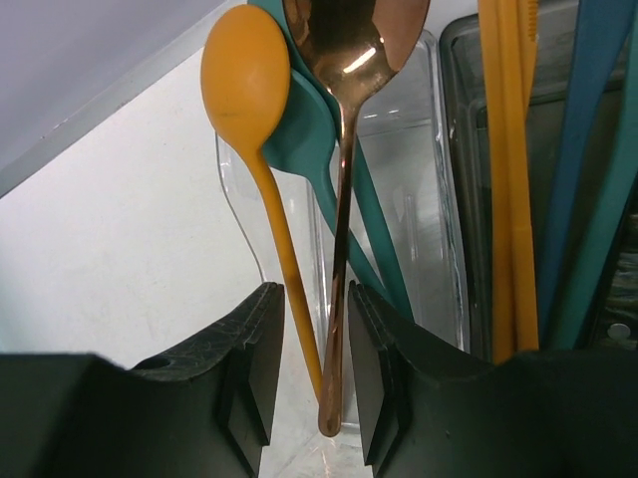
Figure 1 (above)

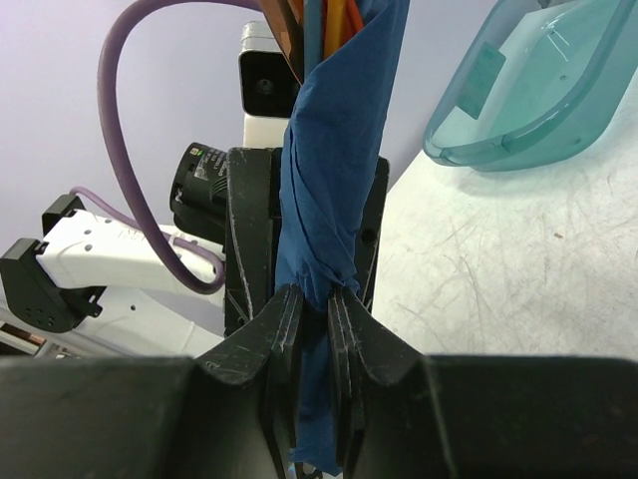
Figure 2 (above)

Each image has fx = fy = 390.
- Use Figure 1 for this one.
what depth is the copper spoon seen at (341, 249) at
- 136 millimetres from the camera.
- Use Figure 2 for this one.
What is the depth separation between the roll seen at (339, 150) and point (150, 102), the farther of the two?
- I'd say 538 millimetres.
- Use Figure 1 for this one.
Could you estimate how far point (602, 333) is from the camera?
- Roughly 123 millimetres.
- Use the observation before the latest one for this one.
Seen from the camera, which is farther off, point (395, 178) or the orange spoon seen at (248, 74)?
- The farther one is point (395, 178).
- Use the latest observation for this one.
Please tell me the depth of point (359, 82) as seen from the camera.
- It's about 111 millimetres away.
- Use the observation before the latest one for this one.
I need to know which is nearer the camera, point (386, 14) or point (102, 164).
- Point (386, 14) is nearer.
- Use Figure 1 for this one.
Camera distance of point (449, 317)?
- It's about 168 millimetres away.
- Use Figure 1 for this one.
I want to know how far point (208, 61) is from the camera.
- That's 127 millimetres.
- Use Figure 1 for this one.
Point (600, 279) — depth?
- Its depth is about 117 millimetres.
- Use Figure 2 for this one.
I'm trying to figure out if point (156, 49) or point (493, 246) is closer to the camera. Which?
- Point (493, 246) is closer to the camera.
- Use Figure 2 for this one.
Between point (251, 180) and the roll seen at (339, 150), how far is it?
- Just about 78 millimetres.
